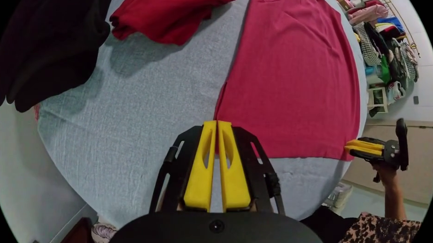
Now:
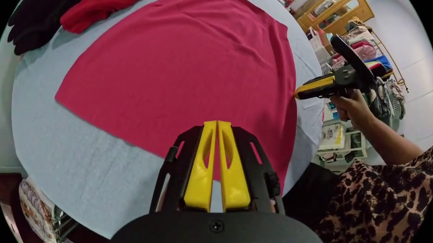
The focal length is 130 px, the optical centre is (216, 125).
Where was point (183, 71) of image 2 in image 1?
[317, 84]
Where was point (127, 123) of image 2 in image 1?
[300, 136]
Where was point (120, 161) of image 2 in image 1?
[297, 164]
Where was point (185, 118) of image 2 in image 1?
[325, 121]
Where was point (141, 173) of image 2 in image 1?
[307, 165]
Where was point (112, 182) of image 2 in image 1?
[291, 180]
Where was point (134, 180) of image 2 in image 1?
[303, 171]
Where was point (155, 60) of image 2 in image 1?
[301, 76]
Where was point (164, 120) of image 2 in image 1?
[317, 126]
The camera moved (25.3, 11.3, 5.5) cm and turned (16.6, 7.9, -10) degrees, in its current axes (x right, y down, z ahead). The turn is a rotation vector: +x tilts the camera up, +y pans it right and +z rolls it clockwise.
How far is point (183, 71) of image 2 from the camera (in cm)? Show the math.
Match in image 1: (317, 84)
Lens distortion: too large to triangulate
Depth by eye ≈ 21.2 cm
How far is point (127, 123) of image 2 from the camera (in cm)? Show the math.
Match in image 1: (300, 136)
Lens distortion: too large to triangulate
Depth by eye ≈ 16.7 cm
